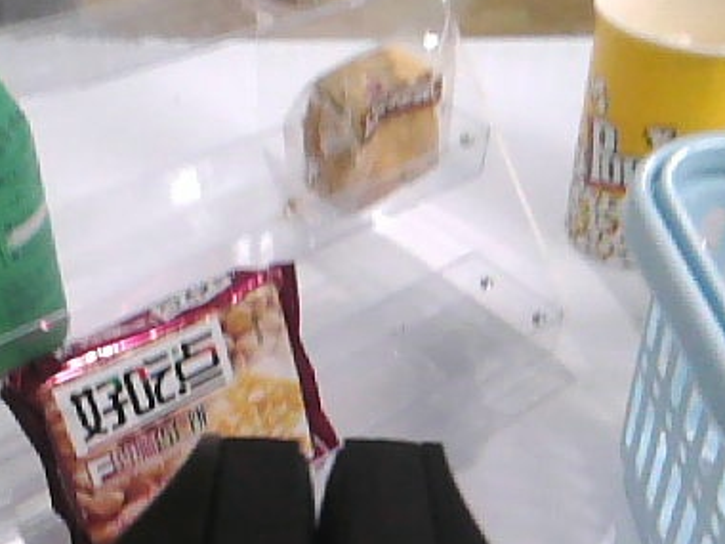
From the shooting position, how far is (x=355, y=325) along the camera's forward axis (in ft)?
1.968

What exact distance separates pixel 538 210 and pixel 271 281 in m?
0.326

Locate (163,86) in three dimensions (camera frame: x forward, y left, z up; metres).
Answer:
(0.831, 0.178, 0.165)

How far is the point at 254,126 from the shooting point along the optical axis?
0.781 m

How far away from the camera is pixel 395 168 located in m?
0.516

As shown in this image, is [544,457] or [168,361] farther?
[544,457]

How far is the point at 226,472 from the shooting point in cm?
10.4

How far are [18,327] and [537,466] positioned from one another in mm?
285

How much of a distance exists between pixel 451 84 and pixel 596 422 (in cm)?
21.0

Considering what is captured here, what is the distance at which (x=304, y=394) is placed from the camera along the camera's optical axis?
0.471 metres

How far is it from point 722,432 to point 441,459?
23.7 centimetres

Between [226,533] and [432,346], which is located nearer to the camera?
[226,533]

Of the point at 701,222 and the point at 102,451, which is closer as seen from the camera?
the point at 102,451

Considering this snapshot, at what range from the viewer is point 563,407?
1.816 ft

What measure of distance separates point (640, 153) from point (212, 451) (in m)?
0.527

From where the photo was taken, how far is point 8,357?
39.7 centimetres

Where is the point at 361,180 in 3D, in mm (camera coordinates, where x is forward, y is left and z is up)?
(502, 1, 49)

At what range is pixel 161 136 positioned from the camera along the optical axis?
765mm

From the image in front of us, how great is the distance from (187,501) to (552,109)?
30.29 inches

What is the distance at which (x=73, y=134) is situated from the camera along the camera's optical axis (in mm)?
763

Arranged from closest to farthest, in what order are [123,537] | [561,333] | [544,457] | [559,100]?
1. [123,537]
2. [544,457]
3. [561,333]
4. [559,100]

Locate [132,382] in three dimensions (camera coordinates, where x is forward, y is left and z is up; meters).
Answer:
(0.397, 0.099, -0.048)

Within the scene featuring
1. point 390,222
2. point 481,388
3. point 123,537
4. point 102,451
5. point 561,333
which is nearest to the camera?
point 123,537
